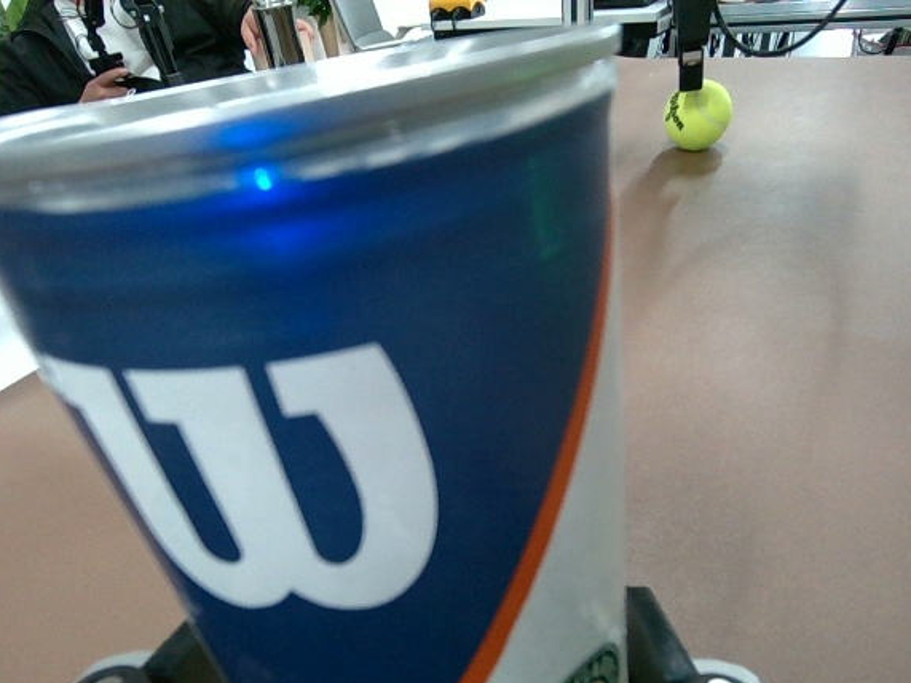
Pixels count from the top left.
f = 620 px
Distance from the end of the fingers to the can seen at (308,294), please.

Measured from the fingertips, the can seen at (308,294) is 124mm away.

